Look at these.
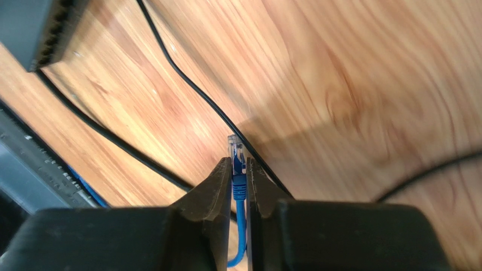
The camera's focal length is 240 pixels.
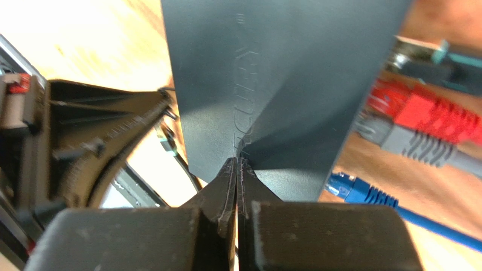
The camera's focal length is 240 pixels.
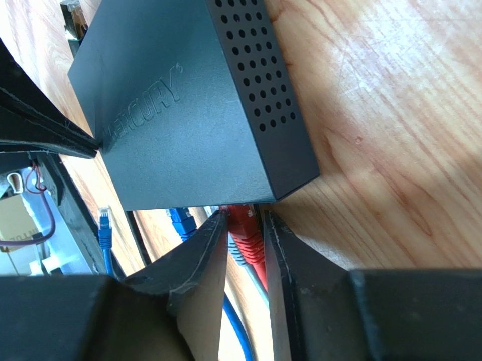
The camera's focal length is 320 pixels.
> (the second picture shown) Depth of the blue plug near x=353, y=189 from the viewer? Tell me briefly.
Around 5.2 inches.
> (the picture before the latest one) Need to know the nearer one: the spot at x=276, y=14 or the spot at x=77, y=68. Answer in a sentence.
The spot at x=276, y=14 is closer.
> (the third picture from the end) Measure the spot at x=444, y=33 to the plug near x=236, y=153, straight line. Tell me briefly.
About 4.1 inches apart.
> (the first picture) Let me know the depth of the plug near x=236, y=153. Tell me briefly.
Approximately 5.6 inches.
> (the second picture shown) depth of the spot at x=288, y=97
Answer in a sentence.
Its depth is about 4.0 inches.
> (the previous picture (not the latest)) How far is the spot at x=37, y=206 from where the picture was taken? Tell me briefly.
About 4.0 inches from the camera.
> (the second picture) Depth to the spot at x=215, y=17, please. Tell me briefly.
Depth: 4.0 inches.
